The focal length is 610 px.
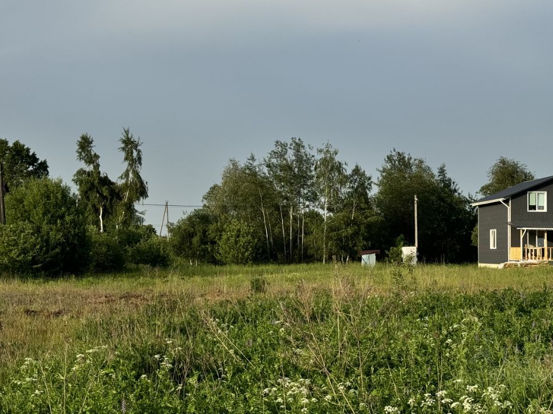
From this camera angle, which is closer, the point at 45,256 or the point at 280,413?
the point at 280,413

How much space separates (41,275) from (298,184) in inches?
1001

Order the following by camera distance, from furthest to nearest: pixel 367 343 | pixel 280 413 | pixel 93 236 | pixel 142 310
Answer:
1. pixel 93 236
2. pixel 142 310
3. pixel 367 343
4. pixel 280 413

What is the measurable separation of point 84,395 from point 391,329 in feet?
12.3

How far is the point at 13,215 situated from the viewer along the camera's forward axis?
91.7 feet

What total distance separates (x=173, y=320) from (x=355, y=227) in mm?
35618

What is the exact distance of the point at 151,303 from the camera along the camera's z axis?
1124 cm

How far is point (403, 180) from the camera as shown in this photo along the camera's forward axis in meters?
54.6

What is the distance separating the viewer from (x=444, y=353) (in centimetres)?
580

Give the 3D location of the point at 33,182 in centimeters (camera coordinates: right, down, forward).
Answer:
(-1139, -115, 2893)

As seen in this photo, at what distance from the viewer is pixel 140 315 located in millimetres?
9780

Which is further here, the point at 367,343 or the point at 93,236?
the point at 93,236

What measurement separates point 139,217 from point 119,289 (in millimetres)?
32735

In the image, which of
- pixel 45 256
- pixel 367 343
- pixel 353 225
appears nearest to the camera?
pixel 367 343

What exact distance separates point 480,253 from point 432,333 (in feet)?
118

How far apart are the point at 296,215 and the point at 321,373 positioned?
43.8 metres

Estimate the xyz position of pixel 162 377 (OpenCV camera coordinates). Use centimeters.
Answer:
(-99, 149, 536)

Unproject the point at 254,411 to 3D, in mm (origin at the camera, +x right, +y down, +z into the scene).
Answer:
(-151, 1437, 4278)

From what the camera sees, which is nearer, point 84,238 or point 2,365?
point 2,365

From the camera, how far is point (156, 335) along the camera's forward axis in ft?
25.0

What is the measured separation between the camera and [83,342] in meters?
7.59

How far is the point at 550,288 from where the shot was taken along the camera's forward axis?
12451 millimetres

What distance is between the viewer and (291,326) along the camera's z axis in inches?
213
